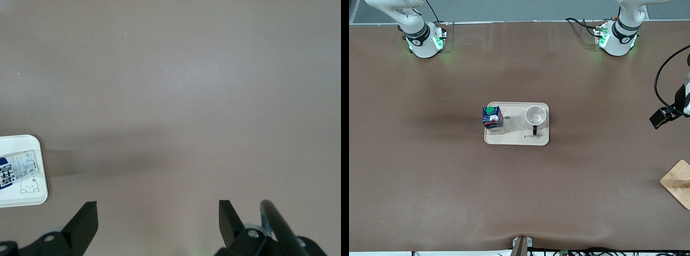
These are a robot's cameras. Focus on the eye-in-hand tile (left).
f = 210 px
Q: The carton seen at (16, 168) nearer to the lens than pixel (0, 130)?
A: yes
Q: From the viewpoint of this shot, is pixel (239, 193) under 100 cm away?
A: yes
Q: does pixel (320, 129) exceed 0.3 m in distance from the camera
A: yes
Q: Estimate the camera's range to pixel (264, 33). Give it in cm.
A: 58.1 cm
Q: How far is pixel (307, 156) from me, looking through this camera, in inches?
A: 25.1 in
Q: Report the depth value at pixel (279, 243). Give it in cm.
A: 9.8 cm
